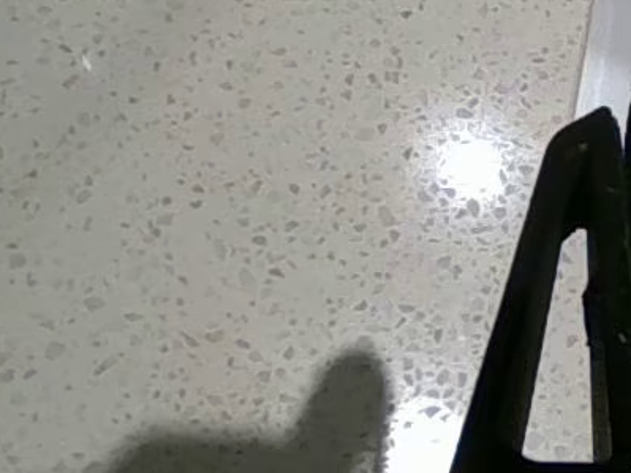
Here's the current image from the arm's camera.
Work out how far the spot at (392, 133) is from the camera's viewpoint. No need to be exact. 14 inches.
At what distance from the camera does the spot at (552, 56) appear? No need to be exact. 15 inches.
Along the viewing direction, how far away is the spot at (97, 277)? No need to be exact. 14 inches.
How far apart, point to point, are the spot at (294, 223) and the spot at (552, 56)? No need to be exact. 4 inches.
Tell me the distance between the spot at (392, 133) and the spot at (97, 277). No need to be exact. 4 inches.
